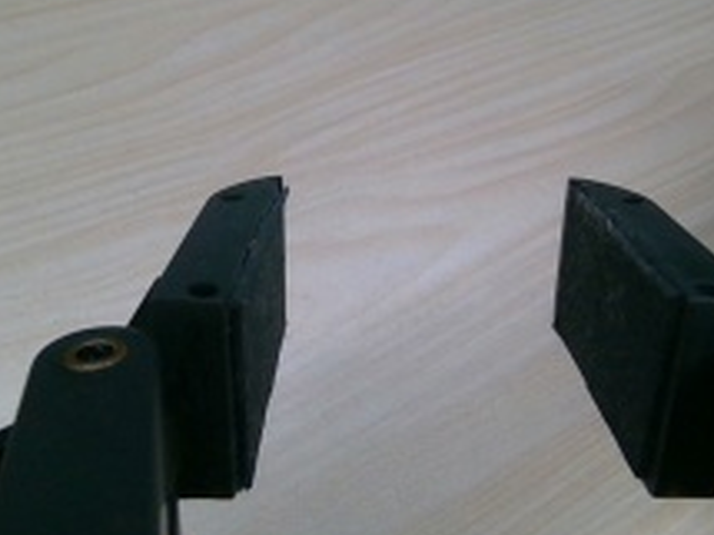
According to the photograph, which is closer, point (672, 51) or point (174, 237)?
point (174, 237)

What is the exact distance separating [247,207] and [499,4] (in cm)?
26.1

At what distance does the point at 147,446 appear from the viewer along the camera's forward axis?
63 mm

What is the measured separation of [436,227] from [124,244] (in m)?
0.10

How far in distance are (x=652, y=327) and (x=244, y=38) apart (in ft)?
0.80

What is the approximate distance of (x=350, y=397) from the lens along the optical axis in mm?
207

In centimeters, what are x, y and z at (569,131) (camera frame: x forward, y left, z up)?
(28.1, -8.4, 5.4)

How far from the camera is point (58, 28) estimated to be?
28.3 cm

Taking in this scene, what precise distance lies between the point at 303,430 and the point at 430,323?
0.05 m

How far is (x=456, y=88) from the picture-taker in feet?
0.94

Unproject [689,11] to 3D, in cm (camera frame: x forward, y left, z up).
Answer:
(33.8, -16.1, 12.4)

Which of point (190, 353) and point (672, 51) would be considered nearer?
point (190, 353)

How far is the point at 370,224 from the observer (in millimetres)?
243

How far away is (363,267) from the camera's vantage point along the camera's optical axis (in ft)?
0.77

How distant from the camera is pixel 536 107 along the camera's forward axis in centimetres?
28.6

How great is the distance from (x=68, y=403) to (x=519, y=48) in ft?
0.92

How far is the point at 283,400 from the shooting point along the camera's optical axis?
20.4 cm

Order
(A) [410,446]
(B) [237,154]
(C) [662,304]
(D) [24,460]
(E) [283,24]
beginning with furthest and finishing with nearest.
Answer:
(E) [283,24] > (B) [237,154] > (A) [410,446] > (C) [662,304] > (D) [24,460]

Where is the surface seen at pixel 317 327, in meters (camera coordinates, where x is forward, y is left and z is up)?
(0.219, 0.012, -0.018)

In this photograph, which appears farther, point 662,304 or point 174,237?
point 174,237

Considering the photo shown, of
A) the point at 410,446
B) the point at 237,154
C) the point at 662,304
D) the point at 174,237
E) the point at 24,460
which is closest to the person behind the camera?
the point at 24,460

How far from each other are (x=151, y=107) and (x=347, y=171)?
76 mm

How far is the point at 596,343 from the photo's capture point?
10.4cm
